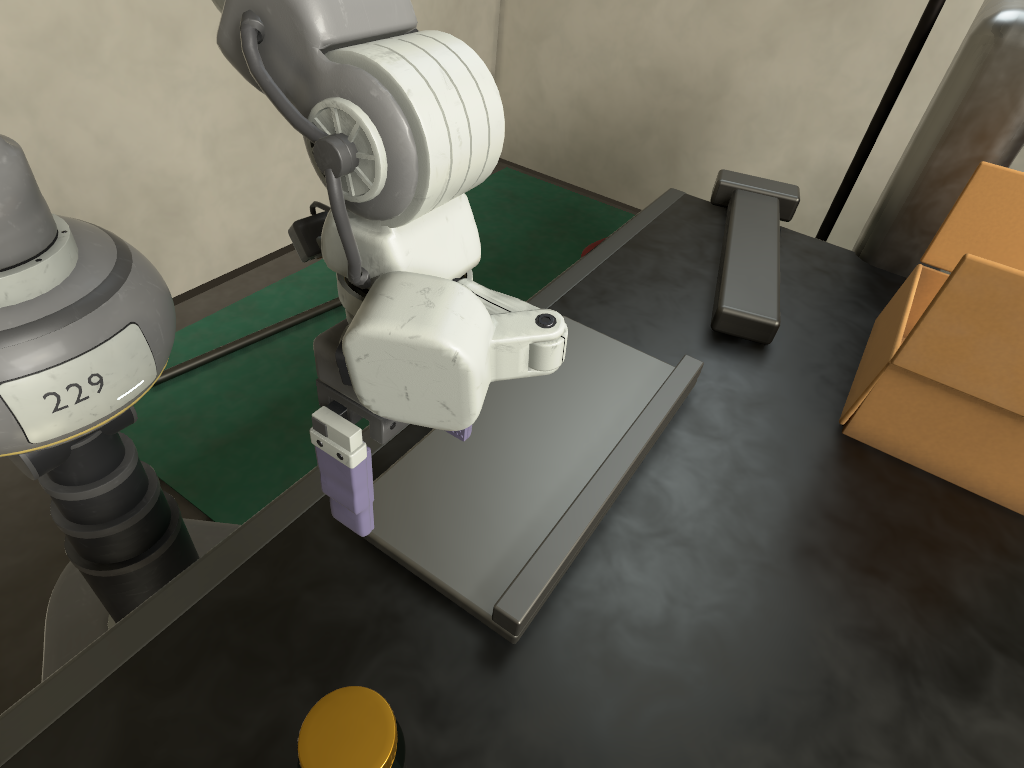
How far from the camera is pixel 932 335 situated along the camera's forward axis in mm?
699

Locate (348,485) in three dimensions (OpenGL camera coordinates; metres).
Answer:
(-0.092, -0.057, -0.342)

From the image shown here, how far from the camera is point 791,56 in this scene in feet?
8.366

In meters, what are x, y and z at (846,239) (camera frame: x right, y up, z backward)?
(1.541, 0.666, -2.796)

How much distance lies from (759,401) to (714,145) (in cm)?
242.1

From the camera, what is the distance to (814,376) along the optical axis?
932 mm

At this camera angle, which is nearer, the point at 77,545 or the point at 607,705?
the point at 607,705

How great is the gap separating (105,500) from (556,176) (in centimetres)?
305.4

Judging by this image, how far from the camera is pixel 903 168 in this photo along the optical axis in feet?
3.711

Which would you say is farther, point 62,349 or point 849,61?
point 849,61

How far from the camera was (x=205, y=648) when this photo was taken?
54.3 cm

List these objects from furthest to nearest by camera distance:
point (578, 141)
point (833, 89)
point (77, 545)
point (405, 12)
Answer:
point (578, 141) > point (833, 89) > point (77, 545) > point (405, 12)

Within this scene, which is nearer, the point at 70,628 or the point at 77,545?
the point at 77,545

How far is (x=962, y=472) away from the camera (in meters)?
0.775

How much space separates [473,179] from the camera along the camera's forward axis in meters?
0.274

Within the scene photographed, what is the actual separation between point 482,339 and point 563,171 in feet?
11.146

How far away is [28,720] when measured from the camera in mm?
488

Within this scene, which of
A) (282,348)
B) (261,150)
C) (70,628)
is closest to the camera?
(70,628)

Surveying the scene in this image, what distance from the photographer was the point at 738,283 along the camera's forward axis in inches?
40.13

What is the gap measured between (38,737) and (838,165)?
3.090 m

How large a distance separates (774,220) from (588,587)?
919mm

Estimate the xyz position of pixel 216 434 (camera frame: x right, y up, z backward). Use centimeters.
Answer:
(-88.3, -15.1, -181.3)

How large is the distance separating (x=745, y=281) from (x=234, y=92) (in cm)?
196.8
